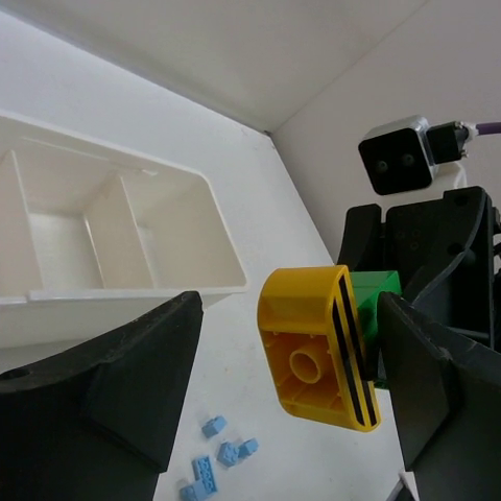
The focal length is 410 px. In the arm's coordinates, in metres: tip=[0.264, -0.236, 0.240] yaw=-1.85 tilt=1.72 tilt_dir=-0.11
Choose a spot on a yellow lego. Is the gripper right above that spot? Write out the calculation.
Yellow lego: at (308, 355)
Spot straight below the gripper: (294, 300)
Offset right in the picture ~ 0.010 m
Offset up in the picture ~ -0.018 m
Picture right, in the arm's axes = (cos(yaw), sin(yaw)) = (cos(-1.85), sin(-1.85)) = (-0.276, -0.961)
Picture up, in the arm's axes = (-sin(yaw), cos(yaw)) = (0.961, -0.276)
Move = offset right * picture right + offset up * picture up = 0.010 * (-0.276, -0.961) + (-0.018) * (0.961, -0.276) = (-0.020, -0.005) m
Goal = tip + move = (0.264, -0.236) + (-0.020, -0.005) = (0.244, -0.241) m
Distance to move = sqrt((-0.020)**2 + (-0.005)**2) = 0.021 m
Lined up (within 0.02 m)? 0.021 >= 0.02, so no
